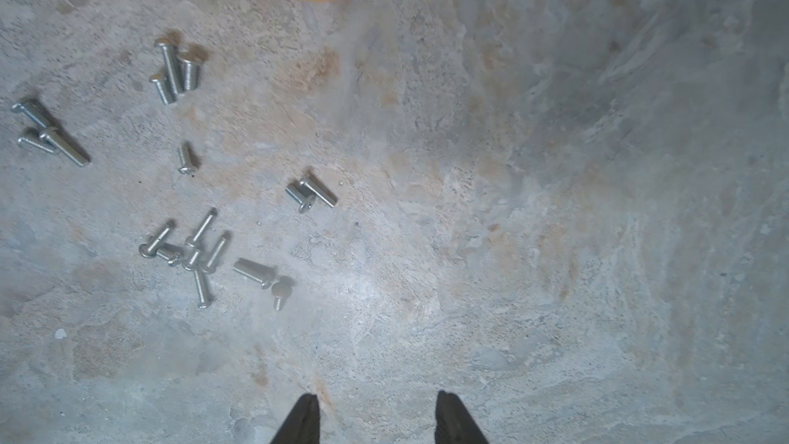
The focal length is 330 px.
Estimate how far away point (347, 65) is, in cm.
16.3
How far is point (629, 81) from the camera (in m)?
0.155
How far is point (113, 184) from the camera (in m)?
0.191
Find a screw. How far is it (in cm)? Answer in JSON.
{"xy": [148, 248], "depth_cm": 19.3}
